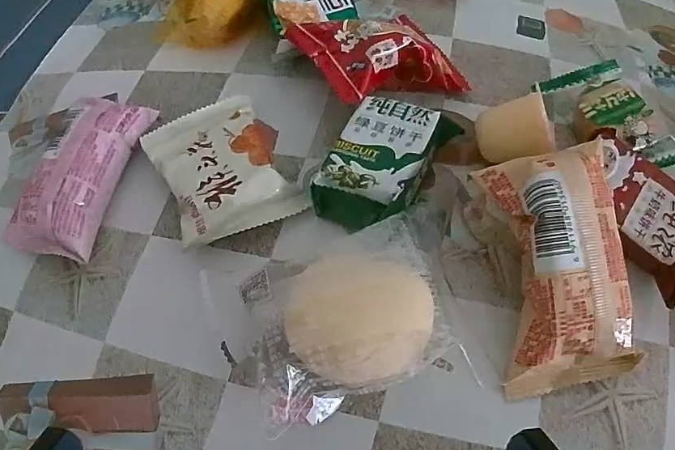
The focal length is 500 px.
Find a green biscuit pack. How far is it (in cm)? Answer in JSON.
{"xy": [379, 171], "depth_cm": 23.8}
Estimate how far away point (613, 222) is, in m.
0.192
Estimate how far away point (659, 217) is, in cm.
20.2
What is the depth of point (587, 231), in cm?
18.8
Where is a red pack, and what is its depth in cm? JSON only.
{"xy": [375, 58], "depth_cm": 26.1}
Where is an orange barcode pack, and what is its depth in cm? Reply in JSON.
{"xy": [565, 269], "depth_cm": 18.7}
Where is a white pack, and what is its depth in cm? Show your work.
Pixel: (225, 171)
Opposite edges: (171, 194), (274, 149)
Span in the image = √((274 - 171)² + (194 - 149)²) = 112 px
True span ≈ 6.2 cm
Distance = focal length × true span / span in the image = 500 × 6.2 / 112 = 27.7 cm
